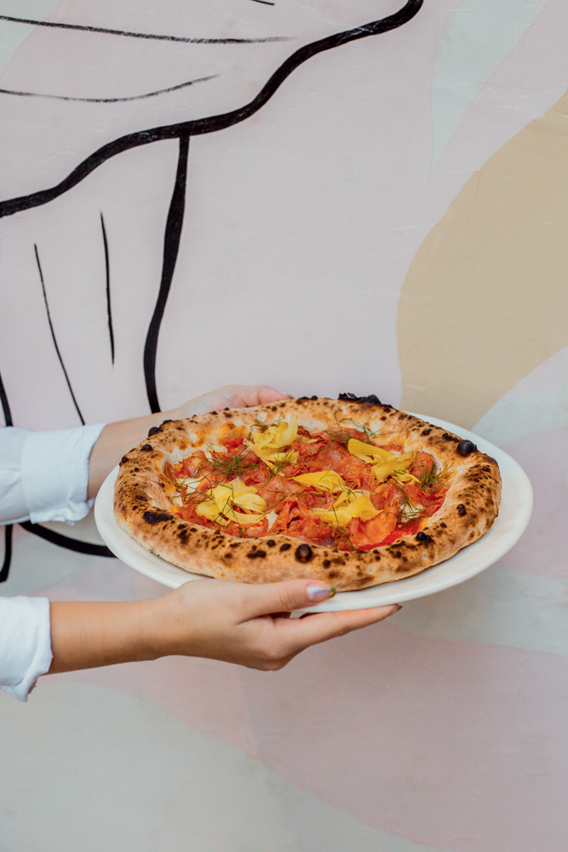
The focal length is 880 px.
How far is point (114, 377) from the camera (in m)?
0.921
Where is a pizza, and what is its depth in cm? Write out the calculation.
Pixel: (305, 492)
Edges: (114, 492), (499, 492)
Size in the image = 499 - 114 = 385 px
Real size ≈ 28.9 cm
Depth = focal length * real size / size in the image = 880 * 28.9 / 385 = 66.1 cm
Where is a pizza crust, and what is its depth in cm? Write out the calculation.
Pixel: (288, 551)
Edges: (114, 503), (499, 497)
Size in the image = sqrt((499 - 114)^2 + (503 - 497)^2) = 385 px
Real size ≈ 26.7 cm
Depth = focal length * real size / size in the image = 880 * 26.7 / 385 = 61.0 cm
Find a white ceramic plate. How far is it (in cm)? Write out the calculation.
Pixel: (384, 591)
Edges: (115, 554), (524, 530)
Size in the image = sqrt((524 - 115)^2 + (554 - 530)^2) = 410 px
Real size ≈ 27.7 cm
Depth = focal length * real size / size in the image = 880 * 27.7 / 410 = 59.5 cm
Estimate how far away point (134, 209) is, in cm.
85.9
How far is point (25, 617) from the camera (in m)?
0.625
